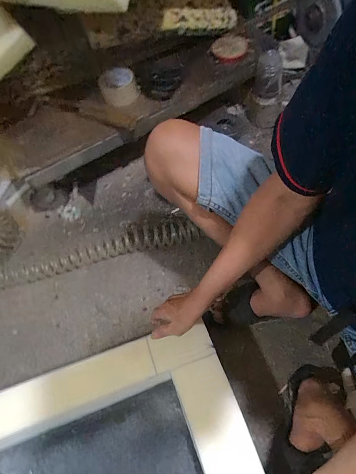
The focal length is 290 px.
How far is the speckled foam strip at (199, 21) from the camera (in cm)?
84.7
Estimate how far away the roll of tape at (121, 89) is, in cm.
80.9
